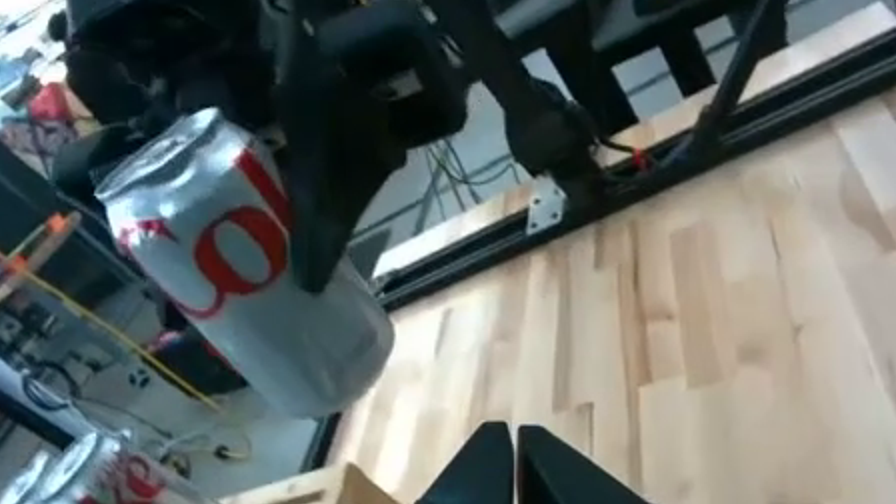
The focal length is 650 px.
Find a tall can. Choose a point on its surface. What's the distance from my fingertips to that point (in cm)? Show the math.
Where the fingertips would meet: pixel (513, 451), depth ≈ 11.0 cm
Tall can: pixel (193, 195), depth ≈ 21.9 cm
Ahead = object depth − fingertip depth = 21.9 − 11.0 = 10.9 cm
Right of the fingertips ≈ -9.9 cm
Down from the fingertips ≈ -6.7 cm
Distance = √(ahead² + right² + down²) = √(10.9² + (-9.9)² + (-6.7)²) = 16.2 cm
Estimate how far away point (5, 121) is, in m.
4.46
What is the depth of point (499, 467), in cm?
8.7
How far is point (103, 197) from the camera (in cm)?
23.3
